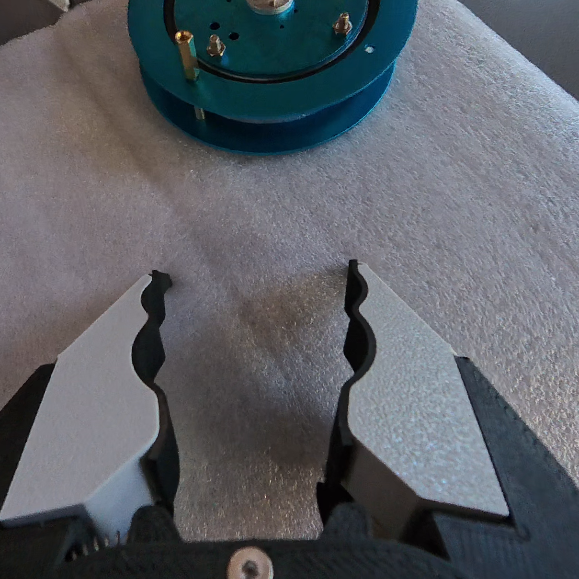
How far back from the lens is the spot at [495, 317]? Use mm. Reply in plain English.
Looks like 150 mm.
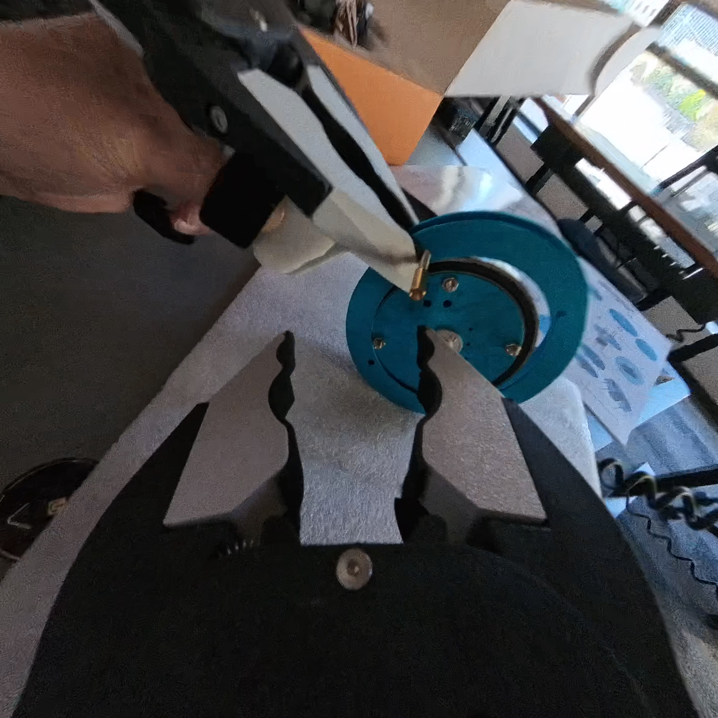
How far back from the lens is the spot at [663, 329]? Use mm. Reply in plain English.
Looks like 2394 mm.
